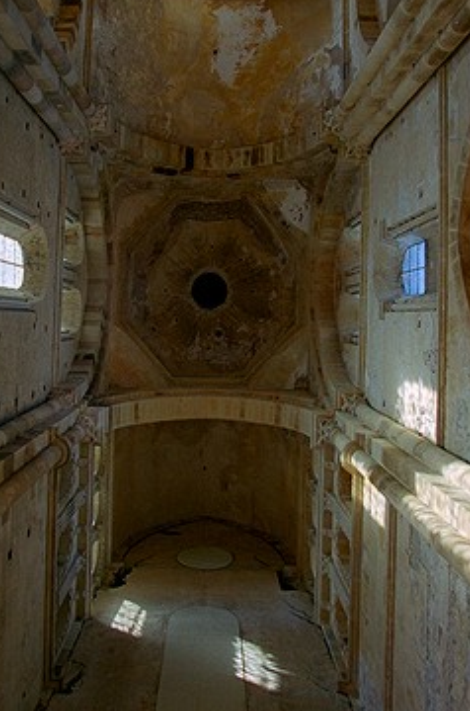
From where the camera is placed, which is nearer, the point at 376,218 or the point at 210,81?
the point at 376,218

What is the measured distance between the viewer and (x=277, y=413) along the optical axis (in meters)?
12.4

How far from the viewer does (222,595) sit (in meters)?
12.0

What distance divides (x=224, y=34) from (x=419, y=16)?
6.67m

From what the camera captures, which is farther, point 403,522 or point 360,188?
point 360,188

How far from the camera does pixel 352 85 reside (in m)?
8.26

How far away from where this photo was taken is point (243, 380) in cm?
1324

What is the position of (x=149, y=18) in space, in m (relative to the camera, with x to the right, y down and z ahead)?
(-1.62, -6.36, 11.28)

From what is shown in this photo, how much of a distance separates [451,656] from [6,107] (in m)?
6.96

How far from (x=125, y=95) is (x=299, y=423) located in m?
6.77

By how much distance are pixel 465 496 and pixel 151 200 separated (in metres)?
8.84

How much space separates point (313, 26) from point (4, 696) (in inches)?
430

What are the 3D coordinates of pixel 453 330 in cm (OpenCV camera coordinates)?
(207, -25, 611)

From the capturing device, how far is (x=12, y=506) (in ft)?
23.1

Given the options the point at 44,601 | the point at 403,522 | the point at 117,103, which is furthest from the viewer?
the point at 117,103

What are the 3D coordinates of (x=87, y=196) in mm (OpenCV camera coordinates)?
(-2643, -2861, 10978)

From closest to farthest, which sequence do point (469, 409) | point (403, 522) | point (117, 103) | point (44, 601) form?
point (469, 409)
point (403, 522)
point (44, 601)
point (117, 103)

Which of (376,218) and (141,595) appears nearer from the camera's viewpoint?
(376,218)

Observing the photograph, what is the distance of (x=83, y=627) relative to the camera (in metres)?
10.7

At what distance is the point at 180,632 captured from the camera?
414 inches

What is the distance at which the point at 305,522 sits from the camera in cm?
1277

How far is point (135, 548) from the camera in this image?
13844 millimetres

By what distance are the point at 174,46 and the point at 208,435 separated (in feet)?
28.0
